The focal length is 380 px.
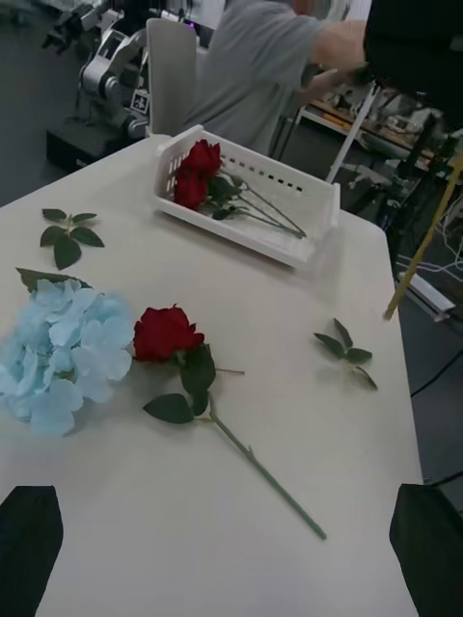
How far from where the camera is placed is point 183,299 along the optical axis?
588 mm

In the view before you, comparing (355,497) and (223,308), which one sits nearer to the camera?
(355,497)

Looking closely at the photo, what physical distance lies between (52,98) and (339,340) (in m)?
3.447

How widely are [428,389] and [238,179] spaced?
156.9 cm

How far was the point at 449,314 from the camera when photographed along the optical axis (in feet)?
7.832

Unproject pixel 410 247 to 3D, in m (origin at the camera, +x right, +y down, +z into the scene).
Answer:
(1.479, -0.503, 3.079)

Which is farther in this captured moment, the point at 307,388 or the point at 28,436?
the point at 307,388

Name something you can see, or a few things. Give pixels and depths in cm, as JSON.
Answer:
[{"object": "plain white counter", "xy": [290, 318], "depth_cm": 63.6}]

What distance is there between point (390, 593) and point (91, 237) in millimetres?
607

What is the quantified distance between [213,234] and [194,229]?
0.040 m

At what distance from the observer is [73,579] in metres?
0.297

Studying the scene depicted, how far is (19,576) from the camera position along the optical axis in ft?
0.271

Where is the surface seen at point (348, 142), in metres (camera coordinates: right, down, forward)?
(0.755, -1.058, 2.384)

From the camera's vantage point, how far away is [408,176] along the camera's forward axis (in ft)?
4.242

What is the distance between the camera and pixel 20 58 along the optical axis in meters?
3.588

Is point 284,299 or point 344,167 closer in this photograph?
point 284,299

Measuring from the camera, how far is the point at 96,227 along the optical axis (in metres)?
0.656

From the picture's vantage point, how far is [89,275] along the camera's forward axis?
56.2 cm
